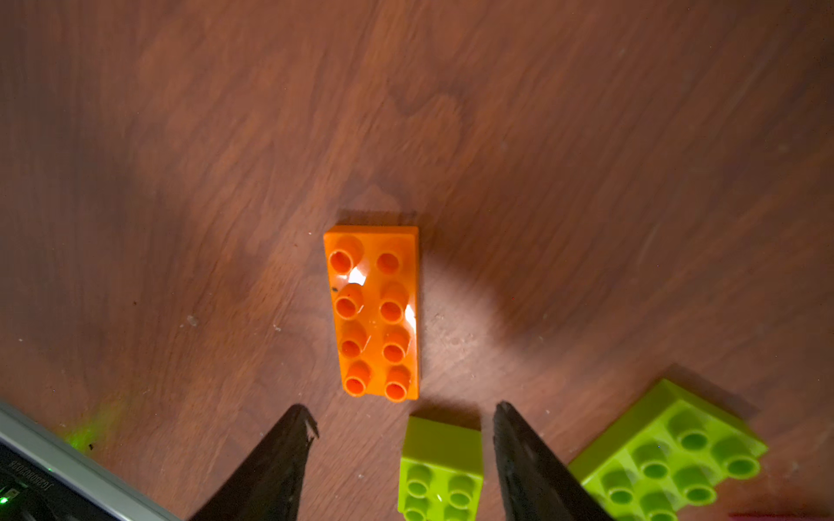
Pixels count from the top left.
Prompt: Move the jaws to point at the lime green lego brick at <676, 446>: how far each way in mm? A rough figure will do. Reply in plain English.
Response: For a straight-on approach to the lime green lego brick at <676, 446>, shift the end effector 91 millimeters to the right and 10 millimeters down.

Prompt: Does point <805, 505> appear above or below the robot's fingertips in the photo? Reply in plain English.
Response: In the photo, point <805, 505> is below the robot's fingertips.

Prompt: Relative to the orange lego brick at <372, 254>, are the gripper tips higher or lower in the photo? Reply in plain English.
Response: The gripper tips are lower in the photo.

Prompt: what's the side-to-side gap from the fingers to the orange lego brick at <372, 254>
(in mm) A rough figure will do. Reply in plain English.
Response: The off-center distance of the orange lego brick at <372, 254> from the gripper centerline is 12 millimeters to the left.

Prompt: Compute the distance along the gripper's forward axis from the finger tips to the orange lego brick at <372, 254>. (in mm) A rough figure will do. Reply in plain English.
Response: In the pointing direction, the distance still to close between the jaws and the orange lego brick at <372, 254> is 24 millimeters.

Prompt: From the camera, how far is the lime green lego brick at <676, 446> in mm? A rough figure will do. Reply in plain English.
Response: The lime green lego brick at <676, 446> is at a depth of 99 millimeters.

